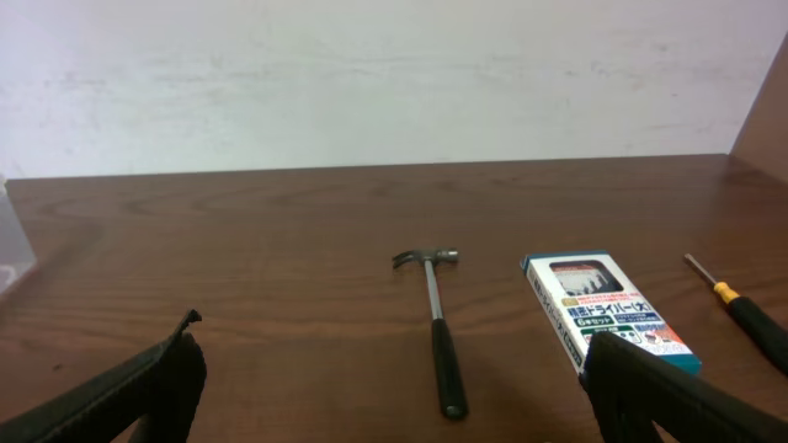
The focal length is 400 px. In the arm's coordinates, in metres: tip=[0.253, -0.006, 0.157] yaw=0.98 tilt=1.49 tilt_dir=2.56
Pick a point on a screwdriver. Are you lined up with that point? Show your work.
Screwdriver: pixel (765, 331)
Spot straight below the gripper: below the picture
Offset right in the picture ≈ 0.273 m
Offset up in the picture ≈ 0.157 m
Picture right, in the arm's axes = (cos(yaw), sin(yaw)) = (cos(0.98), sin(0.98)) = (0.557, 0.830)
Picture up, in the arm's axes = (-sin(yaw), cos(yaw)) = (-0.830, 0.557)
Move = offset right × picture right + offset up × picture up = 0.273 × (0.557, 0.830) + 0.157 × (-0.830, 0.557) = (0.022, 0.314) m
New position = tip + move = (0.253, -0.006) + (0.022, 0.314) = (0.275, 0.308) m
Distance to move = √(0.022² + 0.314²) = 0.315 m
Lined up (within 0.02 m)? 0.315 ≥ 0.02, so no
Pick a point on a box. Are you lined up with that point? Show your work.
Box: pixel (592, 300)
Spot straight below the gripper: below the picture
Offset right in the picture ≈ 0.153 m
Offset up in the picture ≈ 0.182 m
Picture right, in the arm's axes = (cos(yaw), sin(yaw)) = (cos(0.98), sin(0.98)) = (0.557, 0.830)
Picture up, in the arm's axes = (-sin(yaw), cos(yaw)) = (-0.830, 0.557)
Move = offset right × picture right + offset up × picture up = 0.153 × (0.557, 0.830) + 0.182 × (-0.830, 0.557) = (-0.066, 0.228) m
New position = tip + move = (0.253, -0.006) + (-0.066, 0.228) = (0.187, 0.222) m
Distance to move = √((-0.066)² + 0.228²) = 0.237 m
Lined up (within 0.02 m)? 0.237 ≥ 0.02, so no
